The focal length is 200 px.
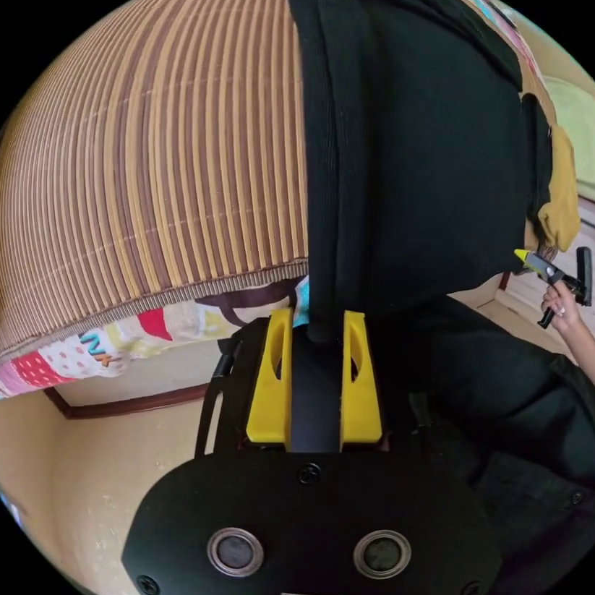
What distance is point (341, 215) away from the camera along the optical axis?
0.193 meters

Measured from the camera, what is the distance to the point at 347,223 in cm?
19.4

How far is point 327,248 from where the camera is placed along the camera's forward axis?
0.208m

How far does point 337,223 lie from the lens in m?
0.200

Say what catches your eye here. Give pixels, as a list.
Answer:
- bed [150, 179]
- black long sleeve [417, 163]

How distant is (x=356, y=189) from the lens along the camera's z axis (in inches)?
7.06

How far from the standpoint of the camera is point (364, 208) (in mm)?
192
